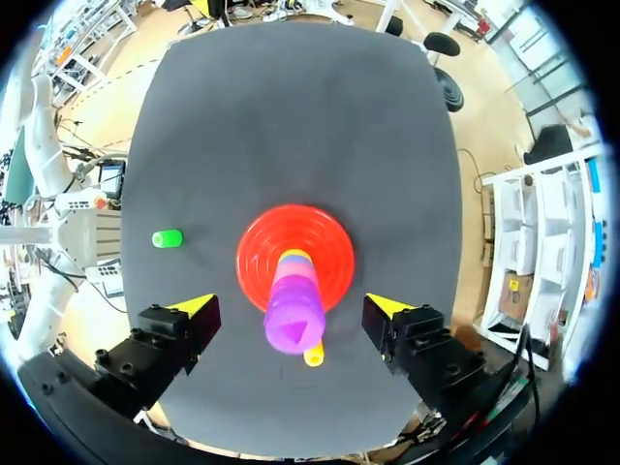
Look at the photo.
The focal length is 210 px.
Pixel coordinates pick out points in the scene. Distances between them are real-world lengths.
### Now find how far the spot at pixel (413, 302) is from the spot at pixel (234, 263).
30.5 centimeters.

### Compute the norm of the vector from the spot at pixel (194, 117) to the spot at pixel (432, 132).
44.9 centimeters.

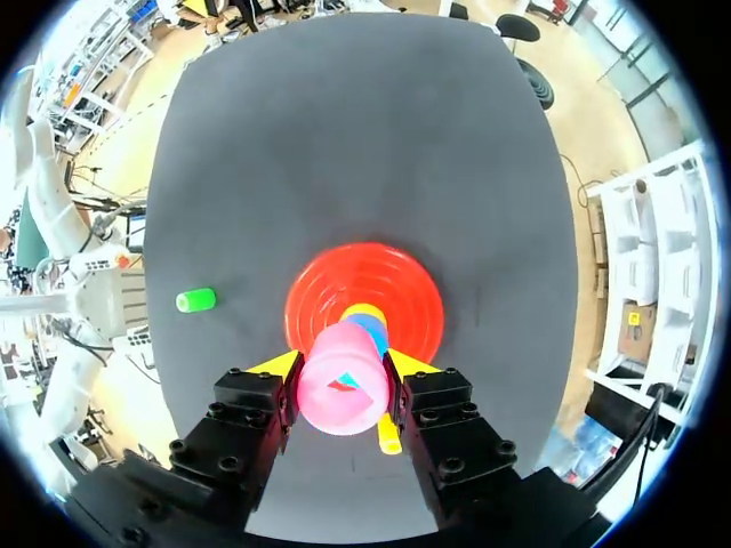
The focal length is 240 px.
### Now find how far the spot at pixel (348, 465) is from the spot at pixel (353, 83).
53.7 centimeters.

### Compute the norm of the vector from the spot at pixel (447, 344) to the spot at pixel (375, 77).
36.6 centimeters.

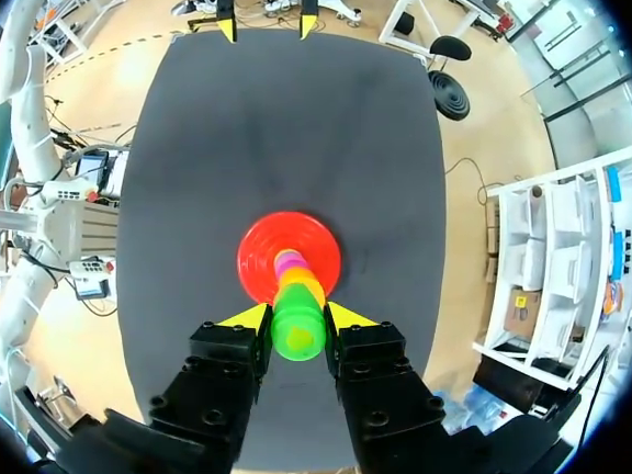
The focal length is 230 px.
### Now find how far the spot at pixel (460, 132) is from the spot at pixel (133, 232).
177.9 centimeters.

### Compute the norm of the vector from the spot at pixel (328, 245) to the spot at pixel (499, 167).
173.1 centimeters.

